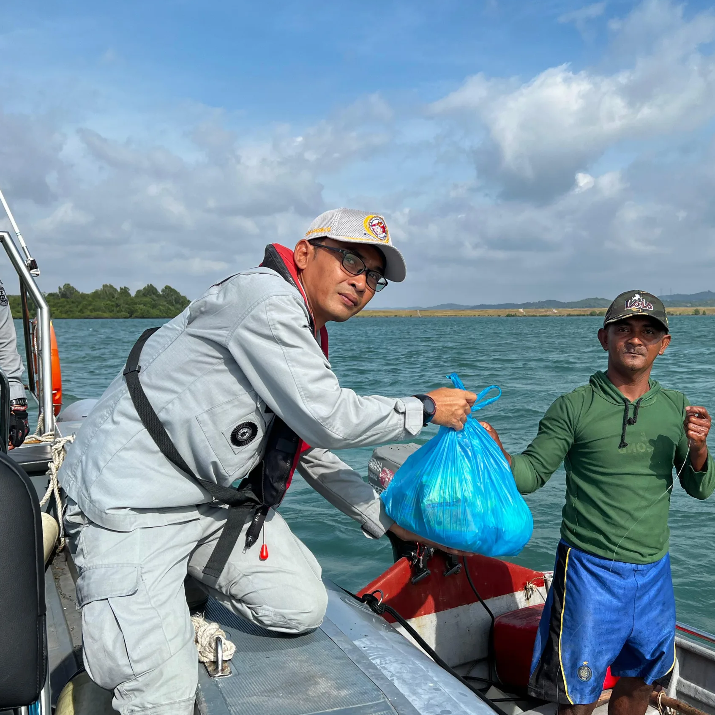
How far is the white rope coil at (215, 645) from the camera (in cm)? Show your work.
Edges: (201, 615), (212, 677)
True span ≈ 20.1 cm
Span in the image = √((212 - 201)² + (677 - 615)²) = 63 px
Focal length ≈ 750 px
Distance = focal length · true span / span in the image = 750 · 20.1 / 63 = 239.3 cm
